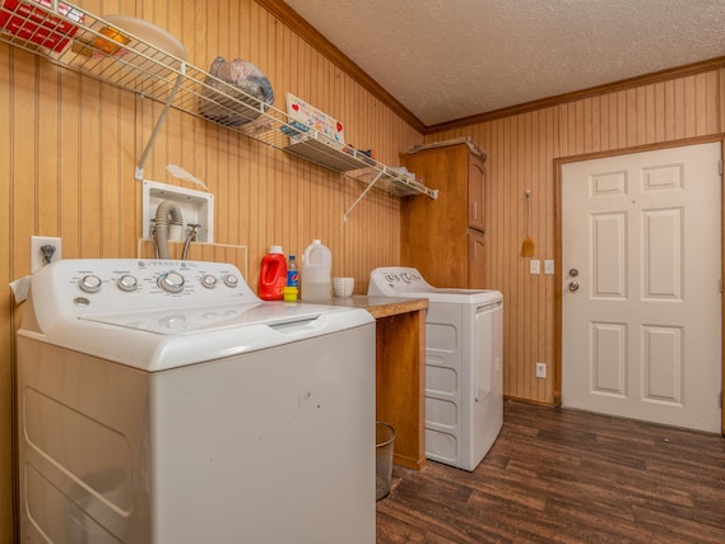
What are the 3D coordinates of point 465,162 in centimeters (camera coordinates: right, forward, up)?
(77, 267, 81)

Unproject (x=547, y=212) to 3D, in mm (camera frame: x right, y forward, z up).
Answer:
(1433, 2773, 464)

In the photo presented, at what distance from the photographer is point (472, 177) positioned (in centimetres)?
274

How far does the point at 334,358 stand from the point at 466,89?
7.87 ft

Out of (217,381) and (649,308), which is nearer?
(217,381)

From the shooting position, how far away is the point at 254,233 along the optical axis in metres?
1.70

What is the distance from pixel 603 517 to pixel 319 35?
2695 mm

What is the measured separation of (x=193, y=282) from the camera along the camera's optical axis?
121 centimetres

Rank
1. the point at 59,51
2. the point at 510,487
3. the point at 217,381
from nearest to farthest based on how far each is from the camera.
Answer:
the point at 217,381 < the point at 59,51 < the point at 510,487

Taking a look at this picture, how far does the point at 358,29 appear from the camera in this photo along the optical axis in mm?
2004

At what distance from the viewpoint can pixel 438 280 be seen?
9.08 ft

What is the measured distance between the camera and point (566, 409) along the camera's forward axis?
2.67m

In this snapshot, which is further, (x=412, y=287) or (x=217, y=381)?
(x=412, y=287)

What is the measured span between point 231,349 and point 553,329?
267cm

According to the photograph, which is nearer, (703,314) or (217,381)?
(217,381)

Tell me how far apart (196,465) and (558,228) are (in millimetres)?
2812

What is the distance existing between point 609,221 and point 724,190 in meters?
0.62

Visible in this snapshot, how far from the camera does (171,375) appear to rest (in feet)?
2.03

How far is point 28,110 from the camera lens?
1.08 meters

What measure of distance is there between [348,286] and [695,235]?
230cm

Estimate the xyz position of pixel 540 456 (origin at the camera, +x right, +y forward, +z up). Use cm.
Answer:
(98, 197, -101)

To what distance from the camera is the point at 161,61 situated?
46.2 inches

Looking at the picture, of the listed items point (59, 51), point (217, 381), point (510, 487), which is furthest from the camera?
point (510, 487)
